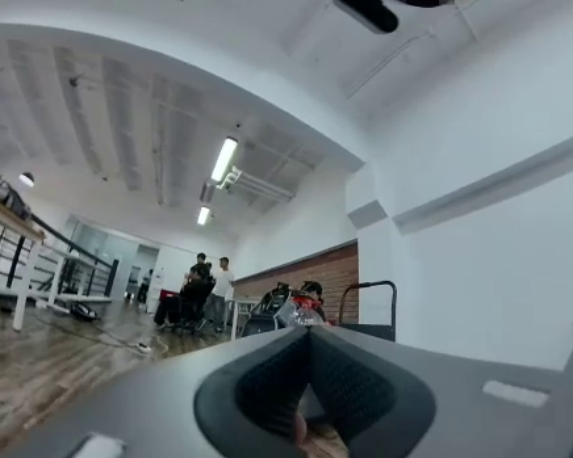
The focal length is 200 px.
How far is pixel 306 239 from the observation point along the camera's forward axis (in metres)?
12.46

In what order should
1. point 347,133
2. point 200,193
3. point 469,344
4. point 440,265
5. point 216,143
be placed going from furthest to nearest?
point 200,193 → point 216,143 → point 347,133 → point 440,265 → point 469,344

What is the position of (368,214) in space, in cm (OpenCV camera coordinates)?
(344.5, -63.1, 792.9)

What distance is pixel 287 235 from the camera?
14727 mm

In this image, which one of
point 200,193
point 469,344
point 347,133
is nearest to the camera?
point 469,344

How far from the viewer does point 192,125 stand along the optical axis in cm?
1262.7

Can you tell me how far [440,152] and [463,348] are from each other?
6.76 metres

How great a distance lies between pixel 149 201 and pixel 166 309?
50.132 ft

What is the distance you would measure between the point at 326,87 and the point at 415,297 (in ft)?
33.63

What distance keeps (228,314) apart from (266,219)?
9070mm

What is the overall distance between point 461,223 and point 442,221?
0.72m

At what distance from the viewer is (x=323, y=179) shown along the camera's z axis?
12739 millimetres

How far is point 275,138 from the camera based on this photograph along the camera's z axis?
485.01 inches

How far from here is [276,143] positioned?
12663 mm

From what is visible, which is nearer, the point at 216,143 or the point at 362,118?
the point at 362,118

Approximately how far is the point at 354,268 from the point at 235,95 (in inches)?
348.05

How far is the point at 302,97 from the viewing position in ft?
24.61

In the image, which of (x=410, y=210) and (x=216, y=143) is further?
(x=216, y=143)

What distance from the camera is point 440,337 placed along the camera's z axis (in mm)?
4765

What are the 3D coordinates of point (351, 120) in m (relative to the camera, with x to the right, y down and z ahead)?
(3.107, -5.451, 8.863)

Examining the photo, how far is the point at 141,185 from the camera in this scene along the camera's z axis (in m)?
20.30

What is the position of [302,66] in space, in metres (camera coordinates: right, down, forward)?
(0.606, -7.895, 8.143)
